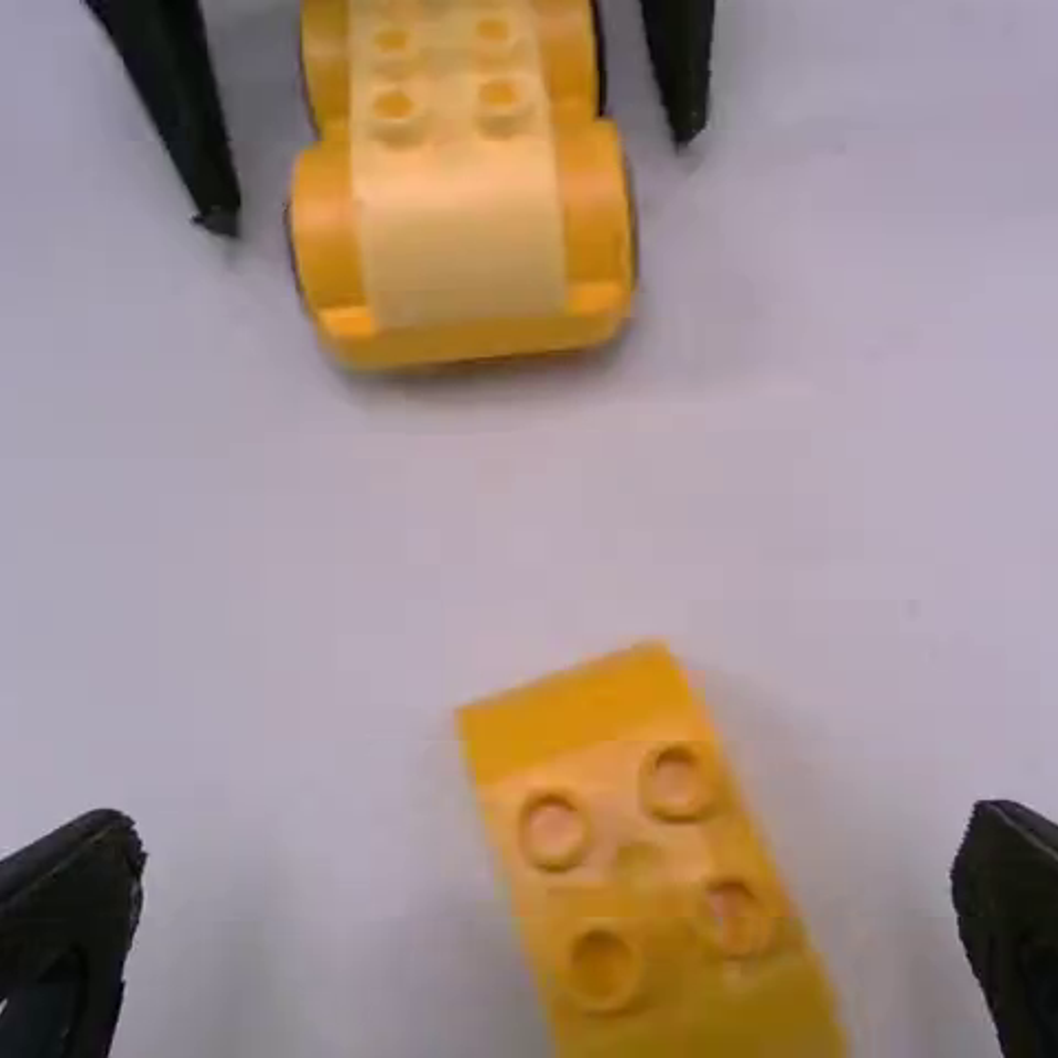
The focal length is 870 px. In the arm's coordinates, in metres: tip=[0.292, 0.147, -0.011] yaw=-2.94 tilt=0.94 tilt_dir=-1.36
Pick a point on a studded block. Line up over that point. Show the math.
Studded block: at (646, 884)
Spot straight below the gripper: (557, 866)
Error right in the image ≈ 0.011 m
Error up in the image ≈ -0.002 m
Image right, in the arm's axes = (cos(yaw), sin(yaw)) = (cos(-2.94), sin(-2.94)) = (-0.980, -0.200)
Image up, in the arm's axes = (-sin(yaw), cos(yaw)) = (0.200, -0.980)
Move = error right × image right + error up × image up = 0.011 × (-0.980, -0.200) + (-0.002) × (0.200, -0.980) = (-0.011, 0.000) m
New position = tip + move = (0.292, 0.147) + (-0.011, 0.000) = (0.281, 0.147) m
Length of the move = √((-0.011)² + 0.000²) = 0.011 m
Lined up before moving (within 0.02 m)? 0.011 < 0.02, so yes
